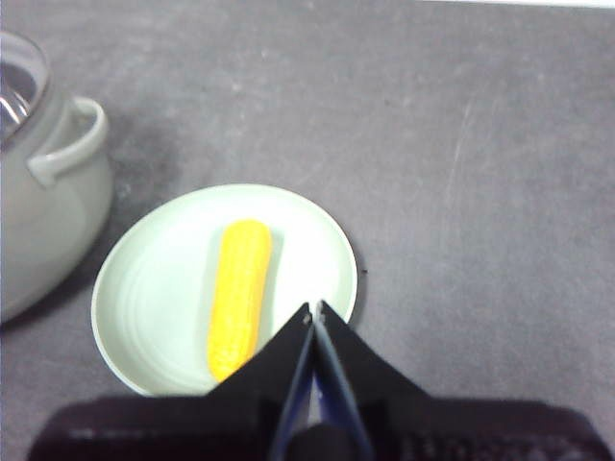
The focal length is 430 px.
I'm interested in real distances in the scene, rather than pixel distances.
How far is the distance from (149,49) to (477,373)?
57.6 cm

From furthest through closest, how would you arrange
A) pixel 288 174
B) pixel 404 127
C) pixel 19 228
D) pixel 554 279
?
pixel 404 127
pixel 288 174
pixel 554 279
pixel 19 228

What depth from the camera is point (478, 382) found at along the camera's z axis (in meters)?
0.310

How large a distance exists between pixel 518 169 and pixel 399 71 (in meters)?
0.210

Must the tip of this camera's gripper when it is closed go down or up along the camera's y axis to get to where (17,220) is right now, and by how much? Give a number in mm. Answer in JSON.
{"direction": "up", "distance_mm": 32}

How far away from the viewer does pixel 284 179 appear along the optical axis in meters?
0.442

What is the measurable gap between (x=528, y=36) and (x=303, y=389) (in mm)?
667

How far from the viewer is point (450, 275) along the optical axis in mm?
366

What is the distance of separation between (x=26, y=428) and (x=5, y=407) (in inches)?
0.99

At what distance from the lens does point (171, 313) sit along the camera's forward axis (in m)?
0.343

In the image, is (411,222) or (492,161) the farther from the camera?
(492,161)

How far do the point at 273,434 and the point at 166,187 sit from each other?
15.78 inches

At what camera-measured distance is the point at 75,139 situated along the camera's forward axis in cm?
32.1

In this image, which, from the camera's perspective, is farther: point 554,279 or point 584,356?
point 554,279

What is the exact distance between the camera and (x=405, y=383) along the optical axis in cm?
8.5

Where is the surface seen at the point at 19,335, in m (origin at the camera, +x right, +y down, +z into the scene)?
(-0.229, 0.083, 0.337)

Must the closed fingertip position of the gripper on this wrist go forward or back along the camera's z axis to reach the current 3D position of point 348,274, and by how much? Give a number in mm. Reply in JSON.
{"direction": "forward", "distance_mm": 210}

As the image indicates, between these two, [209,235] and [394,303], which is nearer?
[394,303]

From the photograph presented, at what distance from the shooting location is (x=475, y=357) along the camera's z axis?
1.053 ft

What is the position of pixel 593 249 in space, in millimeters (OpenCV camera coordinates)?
(243, 18, 380)

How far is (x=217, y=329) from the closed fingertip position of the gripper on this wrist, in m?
0.181

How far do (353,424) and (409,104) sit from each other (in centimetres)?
48.7

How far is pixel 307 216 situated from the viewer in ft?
1.262

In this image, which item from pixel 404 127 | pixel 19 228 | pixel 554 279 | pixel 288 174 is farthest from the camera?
pixel 404 127

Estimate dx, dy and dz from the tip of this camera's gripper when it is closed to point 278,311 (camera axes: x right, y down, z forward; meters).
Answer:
(-0.029, 0.040, 0.210)

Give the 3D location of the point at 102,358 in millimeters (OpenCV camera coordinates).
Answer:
(-159, 97, 325)

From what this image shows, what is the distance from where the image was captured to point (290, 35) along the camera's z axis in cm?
62.5
